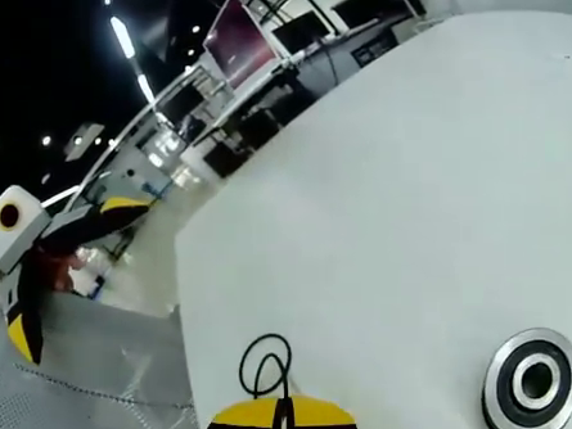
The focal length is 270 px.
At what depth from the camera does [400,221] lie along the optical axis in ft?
0.566

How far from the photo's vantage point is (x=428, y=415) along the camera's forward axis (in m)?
0.077

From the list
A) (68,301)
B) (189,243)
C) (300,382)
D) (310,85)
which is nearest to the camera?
(300,382)

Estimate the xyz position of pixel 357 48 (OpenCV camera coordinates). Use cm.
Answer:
(52.9, -127.7, 171.8)

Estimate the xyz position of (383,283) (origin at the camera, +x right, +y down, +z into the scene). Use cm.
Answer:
(5.7, 3.8, 14.6)

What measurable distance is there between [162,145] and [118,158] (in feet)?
3.050

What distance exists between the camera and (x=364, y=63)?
178.1 centimetres

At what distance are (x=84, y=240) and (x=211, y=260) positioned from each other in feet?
0.507

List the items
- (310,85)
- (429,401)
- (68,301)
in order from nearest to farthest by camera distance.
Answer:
(429,401) → (68,301) → (310,85)

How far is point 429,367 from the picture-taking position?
0.094 m

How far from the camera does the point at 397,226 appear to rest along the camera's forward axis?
17.1 centimetres

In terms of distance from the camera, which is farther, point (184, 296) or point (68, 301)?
point (184, 296)

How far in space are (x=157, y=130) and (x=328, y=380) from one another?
5.576 meters

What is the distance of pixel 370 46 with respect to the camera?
1.719 metres

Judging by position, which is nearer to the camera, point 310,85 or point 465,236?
point 465,236

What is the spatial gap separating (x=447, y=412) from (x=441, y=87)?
346mm

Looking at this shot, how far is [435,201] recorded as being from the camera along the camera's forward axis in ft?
0.539

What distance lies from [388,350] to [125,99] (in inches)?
205.60

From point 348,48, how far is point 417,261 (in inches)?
81.47

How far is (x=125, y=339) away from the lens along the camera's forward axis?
220 mm

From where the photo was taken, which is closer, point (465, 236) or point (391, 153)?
point (465, 236)

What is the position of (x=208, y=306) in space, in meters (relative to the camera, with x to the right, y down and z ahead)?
(-0.076, 0.088, 0.247)

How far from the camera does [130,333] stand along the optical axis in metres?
0.231
